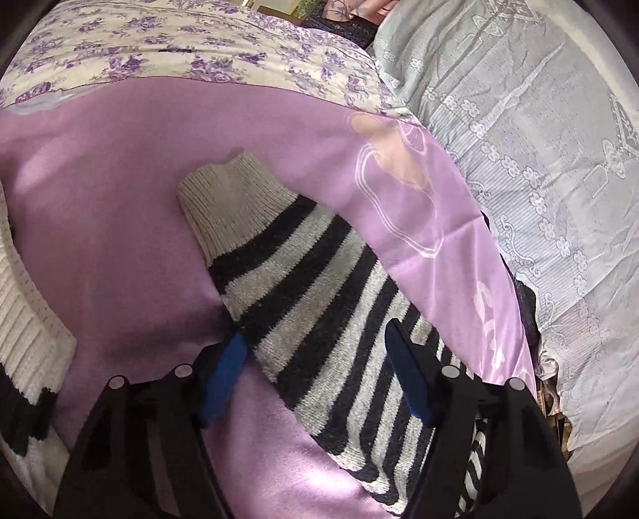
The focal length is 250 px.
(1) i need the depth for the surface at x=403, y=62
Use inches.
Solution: 19.9 inches.
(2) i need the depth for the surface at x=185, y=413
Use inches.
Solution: 2.0 inches.
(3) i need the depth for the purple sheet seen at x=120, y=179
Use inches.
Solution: 3.9 inches.
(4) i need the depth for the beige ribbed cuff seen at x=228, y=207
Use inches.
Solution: 5.0 inches.
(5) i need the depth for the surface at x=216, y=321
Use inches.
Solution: 4.0 inches.
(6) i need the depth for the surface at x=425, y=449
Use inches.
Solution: 4.7 inches.
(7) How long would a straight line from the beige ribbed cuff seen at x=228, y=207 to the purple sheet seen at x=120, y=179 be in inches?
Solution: 2.7 inches.
